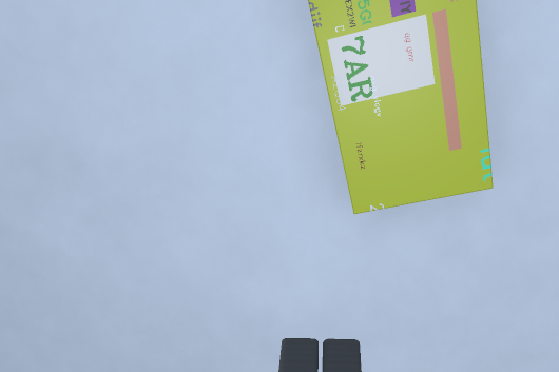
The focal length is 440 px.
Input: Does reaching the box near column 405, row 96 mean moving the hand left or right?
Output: right
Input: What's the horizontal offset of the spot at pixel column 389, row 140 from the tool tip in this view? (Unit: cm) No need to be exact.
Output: right by 4 cm
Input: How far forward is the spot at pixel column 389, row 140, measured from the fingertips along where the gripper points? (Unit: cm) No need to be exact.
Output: roughly 19 cm
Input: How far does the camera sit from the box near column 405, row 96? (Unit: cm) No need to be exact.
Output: roughly 27 cm
